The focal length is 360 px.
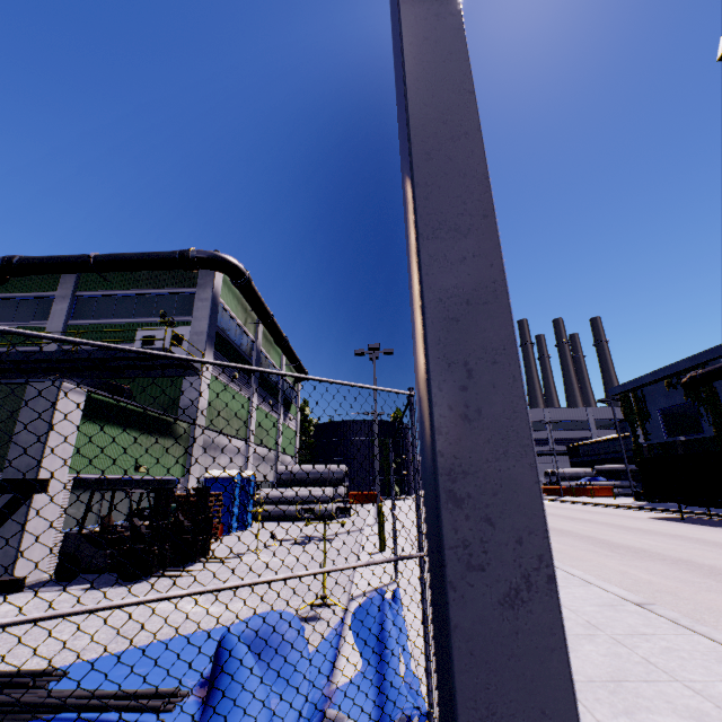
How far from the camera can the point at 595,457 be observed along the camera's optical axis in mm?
55594

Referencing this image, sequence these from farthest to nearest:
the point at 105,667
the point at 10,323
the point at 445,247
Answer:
the point at 10,323 → the point at 105,667 → the point at 445,247

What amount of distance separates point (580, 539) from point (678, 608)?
349 inches

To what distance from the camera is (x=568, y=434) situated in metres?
67.1

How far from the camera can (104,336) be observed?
64.3 feet

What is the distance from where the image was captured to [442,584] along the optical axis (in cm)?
57

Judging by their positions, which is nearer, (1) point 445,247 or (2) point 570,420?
(1) point 445,247

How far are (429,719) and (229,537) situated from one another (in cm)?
1548

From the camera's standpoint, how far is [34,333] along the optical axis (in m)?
2.28

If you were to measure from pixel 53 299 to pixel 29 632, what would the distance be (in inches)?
811

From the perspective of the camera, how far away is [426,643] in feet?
10.8

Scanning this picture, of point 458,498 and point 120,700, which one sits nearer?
point 458,498

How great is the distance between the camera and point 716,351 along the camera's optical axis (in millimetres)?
24906

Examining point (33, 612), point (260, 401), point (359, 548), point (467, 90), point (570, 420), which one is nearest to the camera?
point (467, 90)

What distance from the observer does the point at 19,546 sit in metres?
8.79

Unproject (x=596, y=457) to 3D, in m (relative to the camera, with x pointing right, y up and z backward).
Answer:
(36.04, -14.78, -55.31)

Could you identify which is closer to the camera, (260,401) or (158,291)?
(158,291)

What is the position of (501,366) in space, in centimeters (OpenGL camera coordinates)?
(26, -1, -67)

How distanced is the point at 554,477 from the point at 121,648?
61.2 metres

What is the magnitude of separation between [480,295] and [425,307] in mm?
112

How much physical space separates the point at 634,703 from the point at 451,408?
502 cm

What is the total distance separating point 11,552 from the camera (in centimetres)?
873

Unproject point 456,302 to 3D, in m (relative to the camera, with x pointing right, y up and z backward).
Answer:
(0.19, 0.12, -0.72)
